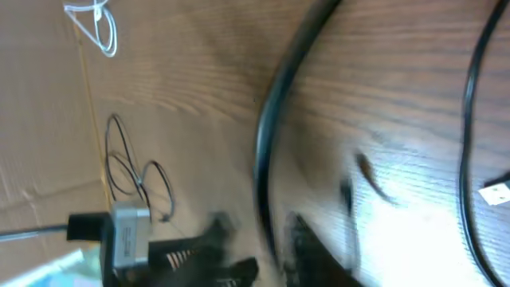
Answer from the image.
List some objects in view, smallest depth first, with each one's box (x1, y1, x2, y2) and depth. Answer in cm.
black cable: [459, 0, 508, 286], 18.8 cm
black cable: [253, 0, 340, 265], 23.9 cm
black cable: [104, 114, 175, 222], 63.8 cm
cardboard box: [0, 0, 107, 281], 69.7 cm

